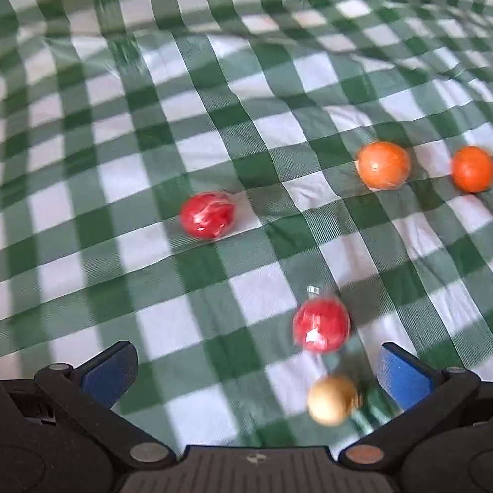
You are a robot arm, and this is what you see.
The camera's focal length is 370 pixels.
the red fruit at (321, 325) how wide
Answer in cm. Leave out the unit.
3.2
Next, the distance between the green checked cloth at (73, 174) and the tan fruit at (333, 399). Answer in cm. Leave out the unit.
23.3
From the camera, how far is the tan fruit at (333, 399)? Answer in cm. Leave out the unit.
17.4
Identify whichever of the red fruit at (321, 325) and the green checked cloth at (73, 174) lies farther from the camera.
green checked cloth
